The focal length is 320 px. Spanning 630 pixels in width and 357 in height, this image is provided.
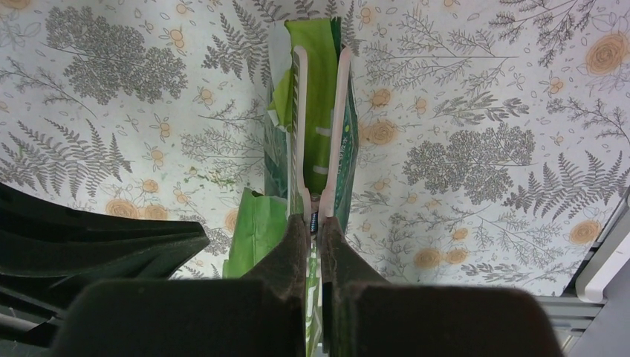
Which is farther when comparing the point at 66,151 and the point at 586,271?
the point at 586,271

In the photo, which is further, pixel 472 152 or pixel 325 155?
pixel 472 152

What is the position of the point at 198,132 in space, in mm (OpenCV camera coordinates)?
(-131, -54, 352)

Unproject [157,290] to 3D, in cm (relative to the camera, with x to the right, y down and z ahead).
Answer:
(-1.7, 1.1, 3.3)

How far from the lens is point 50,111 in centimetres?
33.6

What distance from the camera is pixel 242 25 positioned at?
0.303 m

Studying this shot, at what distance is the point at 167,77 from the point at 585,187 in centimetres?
51.0

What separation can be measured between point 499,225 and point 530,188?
6.2 centimetres

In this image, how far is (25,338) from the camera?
16.0cm

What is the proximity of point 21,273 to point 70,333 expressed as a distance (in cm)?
15.3

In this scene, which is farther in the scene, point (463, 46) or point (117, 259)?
point (463, 46)

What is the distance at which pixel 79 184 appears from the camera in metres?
0.377

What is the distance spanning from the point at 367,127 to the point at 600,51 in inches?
9.73

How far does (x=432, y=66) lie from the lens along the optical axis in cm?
32.7

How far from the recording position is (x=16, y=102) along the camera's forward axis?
33.0 centimetres

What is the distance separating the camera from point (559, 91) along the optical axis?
0.342m

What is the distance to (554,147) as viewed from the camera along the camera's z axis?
0.374 m
